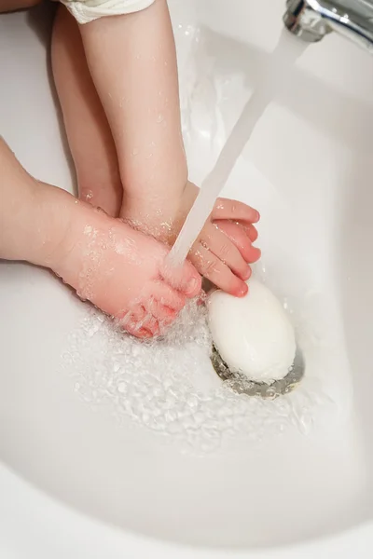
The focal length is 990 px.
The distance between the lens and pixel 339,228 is 753 mm.
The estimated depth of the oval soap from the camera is 668 mm.
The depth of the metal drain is 675 mm.
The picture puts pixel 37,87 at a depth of 737 mm.
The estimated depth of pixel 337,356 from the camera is 705 mm.
